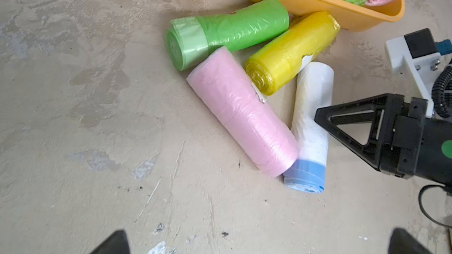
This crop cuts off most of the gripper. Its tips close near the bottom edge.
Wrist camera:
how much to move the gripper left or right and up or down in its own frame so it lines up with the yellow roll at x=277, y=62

right 1.9 centimeters, down 2.1 centimeters

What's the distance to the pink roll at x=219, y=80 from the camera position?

26.1 centimeters

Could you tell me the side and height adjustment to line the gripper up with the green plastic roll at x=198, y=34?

left 6.2 centimeters, up 1.5 centimeters

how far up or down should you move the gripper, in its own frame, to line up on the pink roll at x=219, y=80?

down 2.3 centimeters

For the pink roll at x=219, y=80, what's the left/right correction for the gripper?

left 4.1 centimeters

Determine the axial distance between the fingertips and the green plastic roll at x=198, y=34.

19.6 centimeters

